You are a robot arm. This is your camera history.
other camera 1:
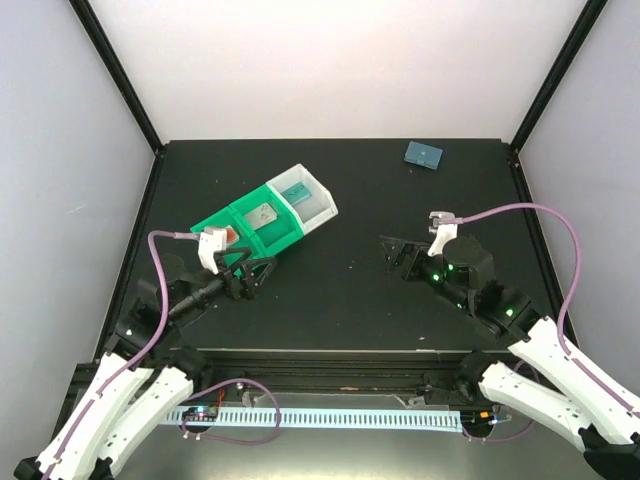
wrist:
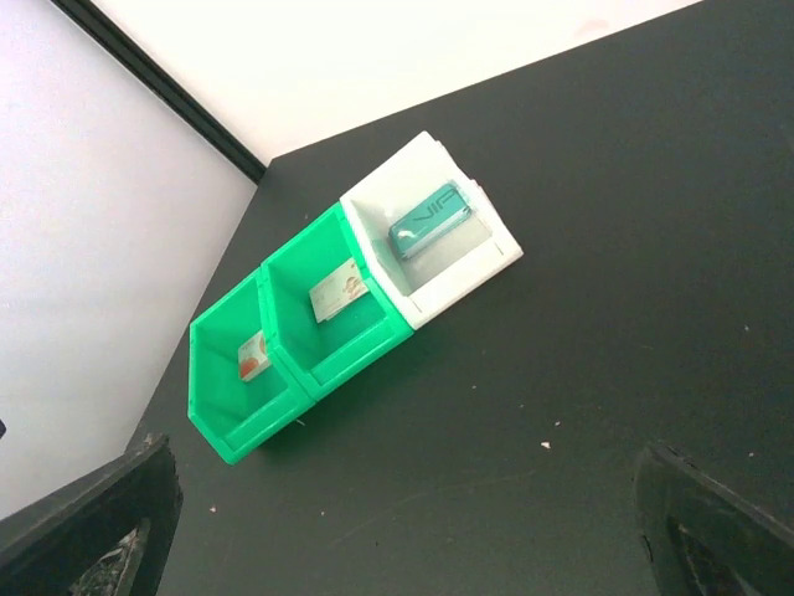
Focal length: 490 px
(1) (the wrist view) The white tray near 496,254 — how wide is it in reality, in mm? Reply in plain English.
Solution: Something like 121mm.
